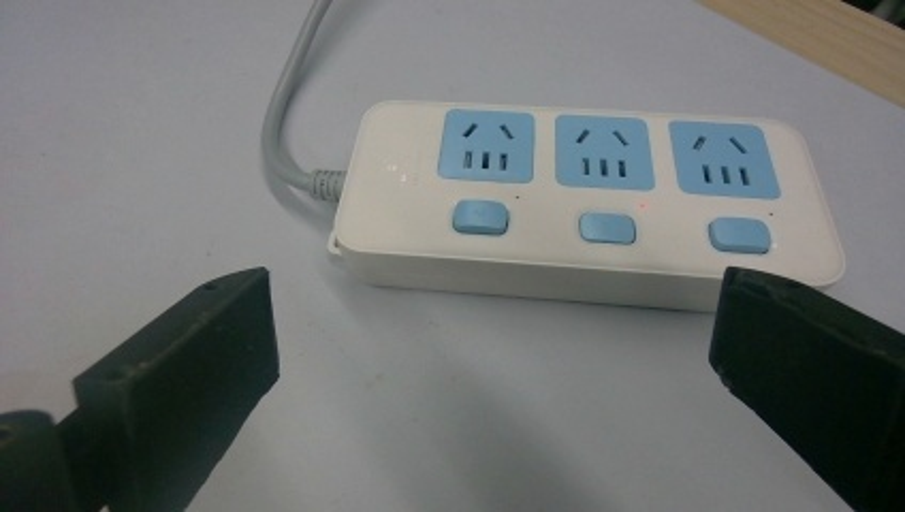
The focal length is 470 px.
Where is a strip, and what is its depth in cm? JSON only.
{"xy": [588, 197], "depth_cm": 15.8}
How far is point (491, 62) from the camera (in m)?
0.236
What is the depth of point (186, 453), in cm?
6.8
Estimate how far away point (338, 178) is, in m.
0.177
